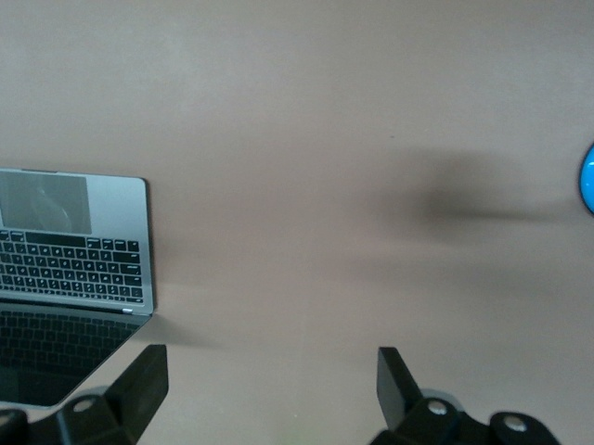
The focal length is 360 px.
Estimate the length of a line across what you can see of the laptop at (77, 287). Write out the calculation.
Real span ≈ 27.9 cm
Edges: (77, 173), (77, 387)
Apparent span = 387 − 173 = 214 px
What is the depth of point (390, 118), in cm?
45.3
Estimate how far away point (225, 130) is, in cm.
47.2
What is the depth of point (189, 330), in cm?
55.9
